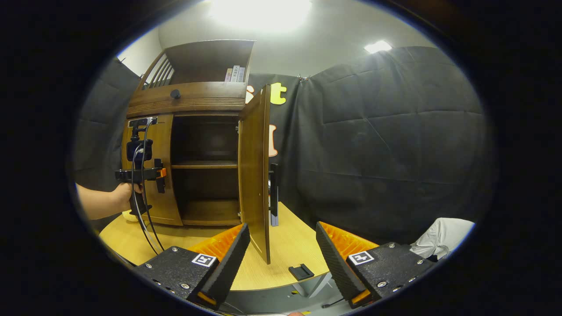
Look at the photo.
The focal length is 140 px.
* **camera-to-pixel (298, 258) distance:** 42.1 cm
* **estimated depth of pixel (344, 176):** 73.3 cm
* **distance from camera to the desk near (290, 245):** 50.9 cm
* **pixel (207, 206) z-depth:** 69.3 cm
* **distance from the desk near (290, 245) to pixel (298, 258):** 9.4 cm
